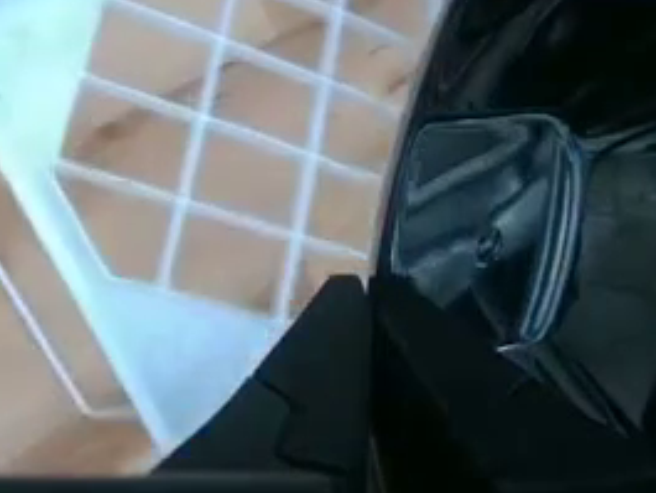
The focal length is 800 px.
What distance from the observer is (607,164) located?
0.123 m

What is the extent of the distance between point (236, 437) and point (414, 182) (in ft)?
0.199

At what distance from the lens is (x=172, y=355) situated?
214mm

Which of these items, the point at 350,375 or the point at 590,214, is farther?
the point at 590,214

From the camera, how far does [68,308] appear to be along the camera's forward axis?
34.0 centimetres

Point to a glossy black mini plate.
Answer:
(587,196)

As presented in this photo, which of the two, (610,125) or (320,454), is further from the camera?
(610,125)

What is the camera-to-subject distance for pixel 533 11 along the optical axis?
0.119 m

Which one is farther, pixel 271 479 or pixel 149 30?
pixel 149 30

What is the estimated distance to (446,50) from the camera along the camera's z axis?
11.7 centimetres

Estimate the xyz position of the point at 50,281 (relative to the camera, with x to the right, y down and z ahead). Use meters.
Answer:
(-0.118, 0.014, 0.338)

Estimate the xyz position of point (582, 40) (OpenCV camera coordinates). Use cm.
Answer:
(3.8, -3.1, 12.0)

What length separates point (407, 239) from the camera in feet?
0.380

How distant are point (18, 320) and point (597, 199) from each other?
0.269 metres

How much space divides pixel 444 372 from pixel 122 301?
0.143 metres

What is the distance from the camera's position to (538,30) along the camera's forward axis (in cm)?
12.0

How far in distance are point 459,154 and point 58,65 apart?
0.134 m

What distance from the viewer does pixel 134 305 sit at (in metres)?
0.209
